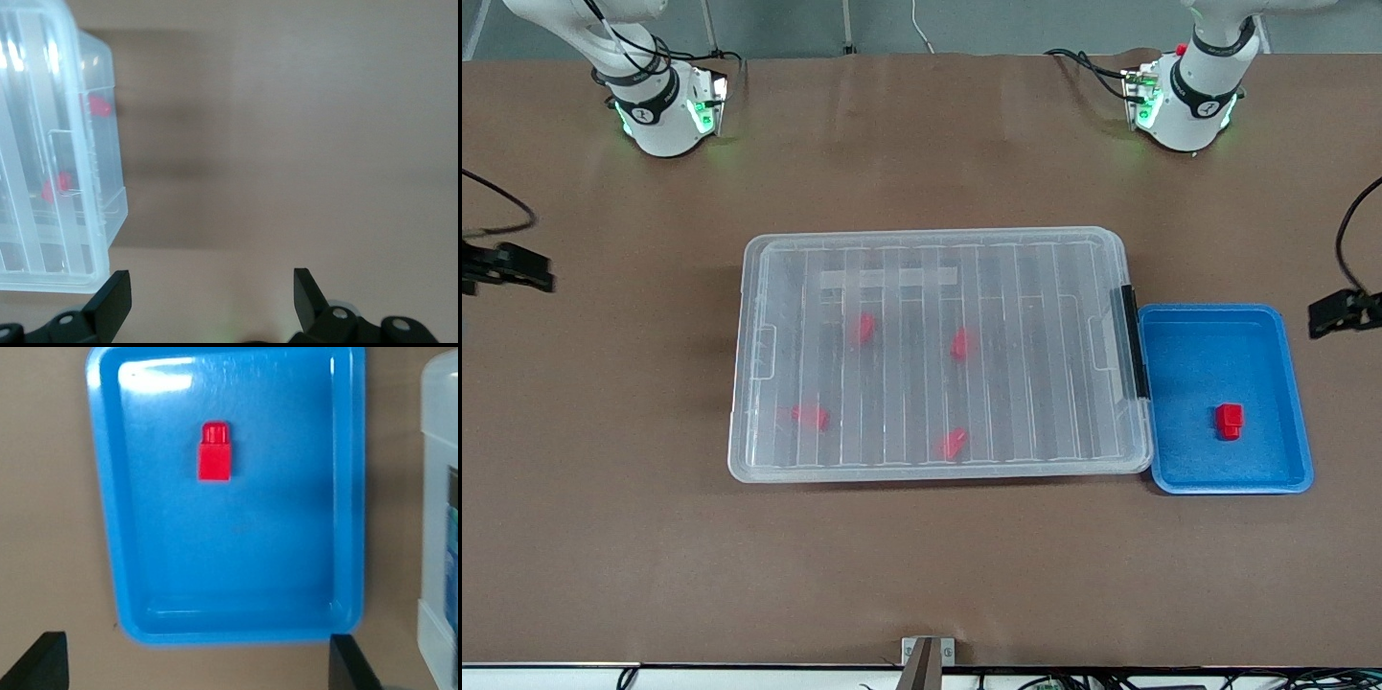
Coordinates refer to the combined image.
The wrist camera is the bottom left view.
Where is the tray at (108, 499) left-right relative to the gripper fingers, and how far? 0.113 m to the left
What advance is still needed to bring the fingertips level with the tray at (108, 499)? 0.302 m
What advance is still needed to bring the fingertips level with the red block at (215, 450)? 0.284 m
